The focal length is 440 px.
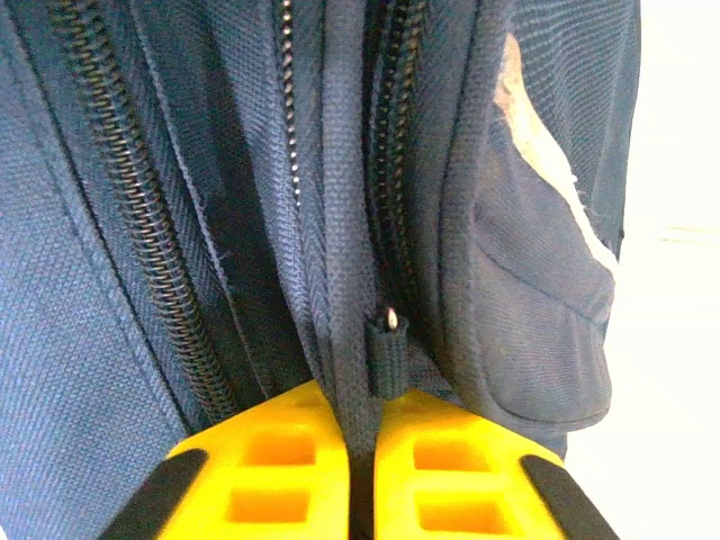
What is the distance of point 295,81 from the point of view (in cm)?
6.0

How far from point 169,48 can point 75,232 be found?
0.035m

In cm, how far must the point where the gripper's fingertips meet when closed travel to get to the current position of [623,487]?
61.8

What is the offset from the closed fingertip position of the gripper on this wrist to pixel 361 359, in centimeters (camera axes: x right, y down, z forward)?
(0.0, -1.5, -2.6)

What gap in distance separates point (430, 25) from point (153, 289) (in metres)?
0.065

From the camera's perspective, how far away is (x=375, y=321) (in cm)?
6.9

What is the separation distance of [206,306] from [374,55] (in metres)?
0.056

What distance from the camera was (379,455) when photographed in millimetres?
65

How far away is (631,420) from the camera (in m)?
0.585

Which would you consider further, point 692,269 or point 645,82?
point 692,269

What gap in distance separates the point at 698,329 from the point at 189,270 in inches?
28.84

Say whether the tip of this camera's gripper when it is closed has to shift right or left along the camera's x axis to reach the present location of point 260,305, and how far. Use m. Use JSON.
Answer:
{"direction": "left", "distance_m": 0.021}

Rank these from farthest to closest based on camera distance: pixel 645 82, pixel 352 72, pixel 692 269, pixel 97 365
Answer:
pixel 692 269, pixel 645 82, pixel 97 365, pixel 352 72

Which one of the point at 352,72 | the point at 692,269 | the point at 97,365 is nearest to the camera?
the point at 352,72

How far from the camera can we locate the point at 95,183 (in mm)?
74

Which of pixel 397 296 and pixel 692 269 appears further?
pixel 692 269

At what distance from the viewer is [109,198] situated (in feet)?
0.246

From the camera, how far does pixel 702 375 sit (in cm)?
57.7

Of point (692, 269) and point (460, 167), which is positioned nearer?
point (460, 167)

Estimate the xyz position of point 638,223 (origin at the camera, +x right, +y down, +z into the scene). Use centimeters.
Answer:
(45.6, -7.3, 71.1)

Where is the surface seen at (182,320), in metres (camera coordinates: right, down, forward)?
(-0.034, 0.010, 0.084)

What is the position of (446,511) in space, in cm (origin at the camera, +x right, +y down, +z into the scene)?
(1.2, 3.2, 5.8)

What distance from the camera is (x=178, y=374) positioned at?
3.58 inches

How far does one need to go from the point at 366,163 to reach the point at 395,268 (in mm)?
19

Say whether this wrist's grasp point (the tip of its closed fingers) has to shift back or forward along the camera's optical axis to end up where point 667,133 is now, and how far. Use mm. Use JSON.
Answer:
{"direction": "forward", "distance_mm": 456}

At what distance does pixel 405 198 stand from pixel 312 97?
21mm

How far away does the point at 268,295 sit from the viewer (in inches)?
3.60
